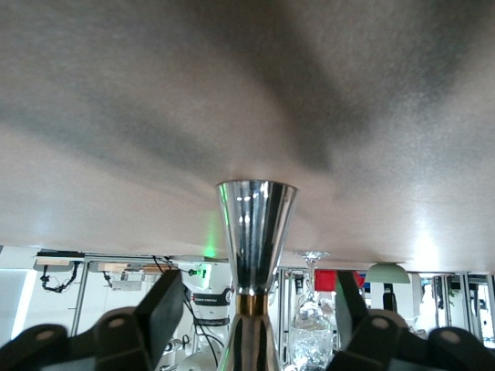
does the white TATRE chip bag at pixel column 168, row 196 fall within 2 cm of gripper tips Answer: Not found.
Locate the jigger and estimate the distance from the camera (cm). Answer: column 256, row 234, 16.1 cm
